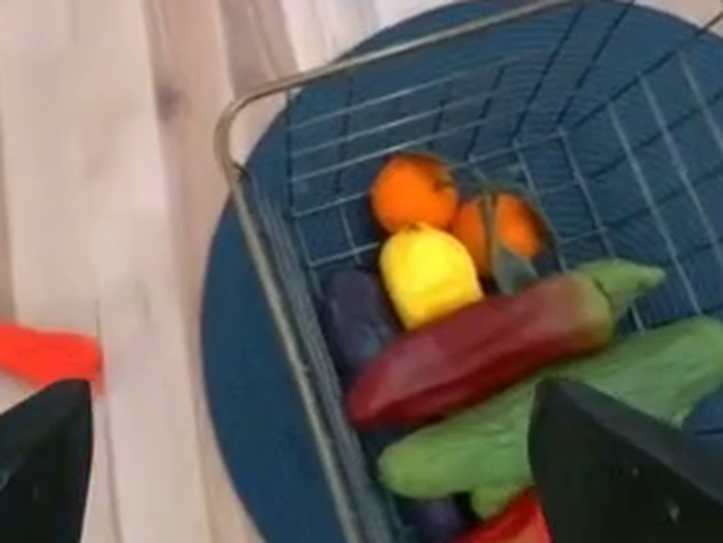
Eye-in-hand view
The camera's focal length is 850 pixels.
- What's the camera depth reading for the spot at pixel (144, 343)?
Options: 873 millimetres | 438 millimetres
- 438 millimetres
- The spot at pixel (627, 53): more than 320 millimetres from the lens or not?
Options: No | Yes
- Yes
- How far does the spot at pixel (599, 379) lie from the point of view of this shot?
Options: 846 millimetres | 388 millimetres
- 388 millimetres
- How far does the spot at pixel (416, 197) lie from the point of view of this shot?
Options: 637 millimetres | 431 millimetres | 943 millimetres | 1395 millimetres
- 431 millimetres
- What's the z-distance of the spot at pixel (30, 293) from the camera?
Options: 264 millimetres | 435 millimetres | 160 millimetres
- 435 millimetres
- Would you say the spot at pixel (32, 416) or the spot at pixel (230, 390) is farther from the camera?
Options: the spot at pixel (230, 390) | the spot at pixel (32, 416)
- the spot at pixel (230, 390)
